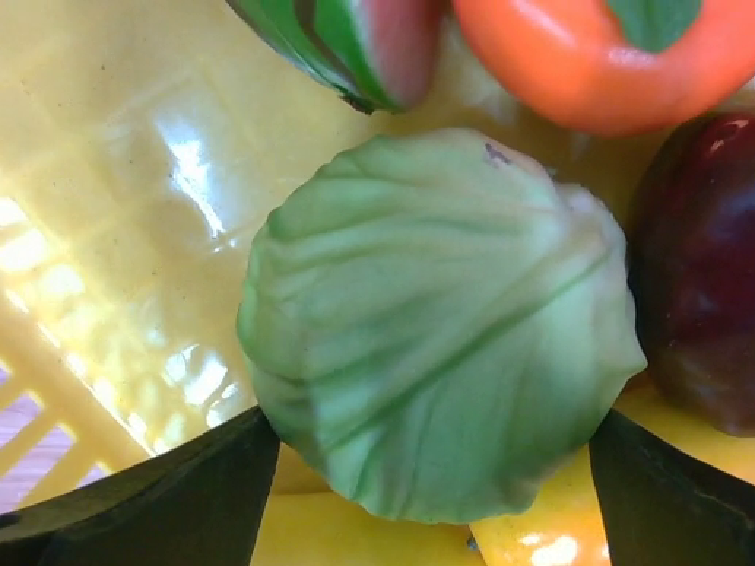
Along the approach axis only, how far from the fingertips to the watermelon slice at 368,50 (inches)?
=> 1.7
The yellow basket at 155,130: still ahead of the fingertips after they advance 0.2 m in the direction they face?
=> no
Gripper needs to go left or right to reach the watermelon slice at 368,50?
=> left
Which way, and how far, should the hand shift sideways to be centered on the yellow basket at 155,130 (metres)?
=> left by 0.081
